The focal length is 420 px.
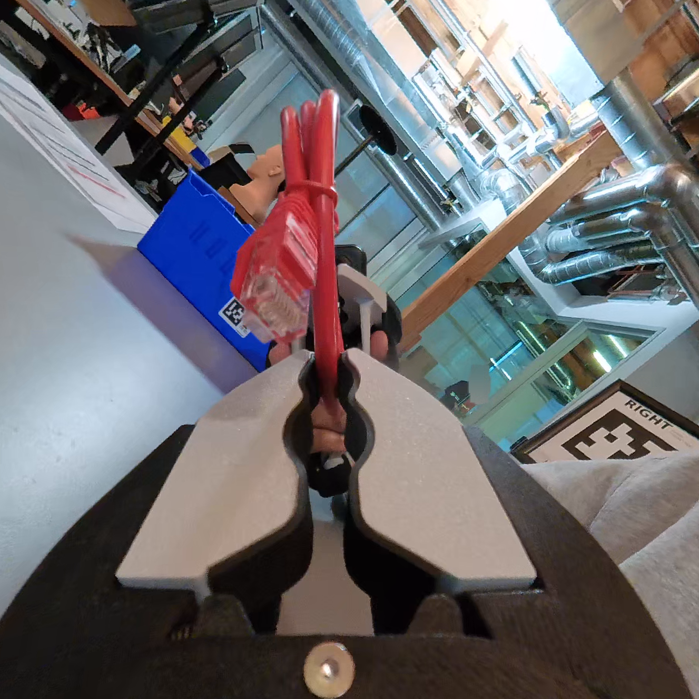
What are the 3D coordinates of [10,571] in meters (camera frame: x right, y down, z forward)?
(-0.102, 0.068, 0.119)

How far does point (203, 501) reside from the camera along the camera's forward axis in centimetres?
7.3

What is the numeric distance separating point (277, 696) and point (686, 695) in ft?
0.161

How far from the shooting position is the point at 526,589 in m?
0.061

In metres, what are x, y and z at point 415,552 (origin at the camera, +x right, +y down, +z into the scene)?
(0.010, 0.033, 0.065)

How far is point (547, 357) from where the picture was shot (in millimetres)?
4133

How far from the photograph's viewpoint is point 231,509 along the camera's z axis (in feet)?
0.236

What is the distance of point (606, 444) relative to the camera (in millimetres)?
891

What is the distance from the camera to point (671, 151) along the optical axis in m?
2.556

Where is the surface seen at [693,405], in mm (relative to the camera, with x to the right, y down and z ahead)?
(2396, 423, 3021)

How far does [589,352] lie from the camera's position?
431.5 cm

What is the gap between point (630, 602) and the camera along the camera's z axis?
2.32 inches

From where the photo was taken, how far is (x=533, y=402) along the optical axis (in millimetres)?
4403
